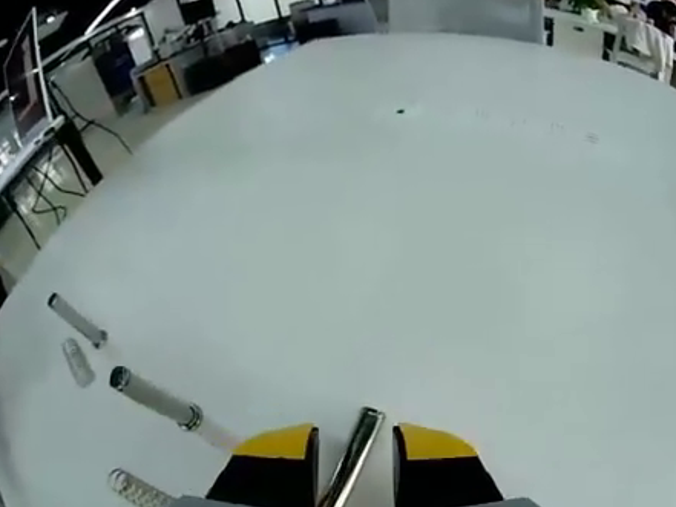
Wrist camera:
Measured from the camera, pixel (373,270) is 19 cm away.
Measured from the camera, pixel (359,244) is 21 cm away.
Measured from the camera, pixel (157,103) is 399 cm away.
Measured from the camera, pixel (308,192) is 27 cm away.
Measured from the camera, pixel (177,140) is 48 cm away.
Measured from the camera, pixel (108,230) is 33 cm away.
